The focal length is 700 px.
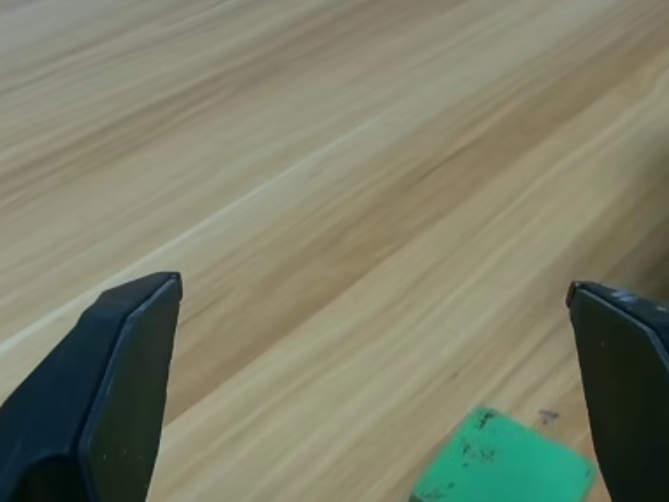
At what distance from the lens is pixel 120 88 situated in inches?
18.70

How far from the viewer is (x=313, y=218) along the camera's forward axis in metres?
0.353

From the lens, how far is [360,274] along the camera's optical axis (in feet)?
1.049

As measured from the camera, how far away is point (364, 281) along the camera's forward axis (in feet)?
1.038

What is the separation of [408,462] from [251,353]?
0.081m

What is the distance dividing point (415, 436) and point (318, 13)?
1.282 ft

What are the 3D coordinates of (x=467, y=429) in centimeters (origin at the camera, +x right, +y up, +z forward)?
(4.1, -5.5, 21.1)

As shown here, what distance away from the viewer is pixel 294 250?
335 mm

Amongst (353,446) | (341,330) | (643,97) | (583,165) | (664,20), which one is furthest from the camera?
(664,20)

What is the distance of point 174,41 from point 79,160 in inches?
6.27

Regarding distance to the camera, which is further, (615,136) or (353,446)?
(615,136)

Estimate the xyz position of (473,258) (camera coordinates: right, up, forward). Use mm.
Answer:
(64, -4, 323)

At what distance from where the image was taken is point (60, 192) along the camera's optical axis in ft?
1.265

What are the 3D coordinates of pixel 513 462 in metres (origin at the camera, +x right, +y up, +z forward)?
(0.053, -0.062, 0.201)

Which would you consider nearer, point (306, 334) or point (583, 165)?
point (306, 334)

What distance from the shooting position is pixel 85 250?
34.5cm

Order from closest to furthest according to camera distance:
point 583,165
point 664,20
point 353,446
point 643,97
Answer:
point 353,446 → point 583,165 → point 643,97 → point 664,20

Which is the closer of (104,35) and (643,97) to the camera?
(643,97)

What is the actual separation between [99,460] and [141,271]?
10.35 inches

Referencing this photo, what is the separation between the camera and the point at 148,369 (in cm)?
9.9

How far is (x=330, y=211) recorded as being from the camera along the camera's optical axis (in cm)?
35.6

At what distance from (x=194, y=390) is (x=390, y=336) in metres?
0.084

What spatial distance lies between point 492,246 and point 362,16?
28.0 cm
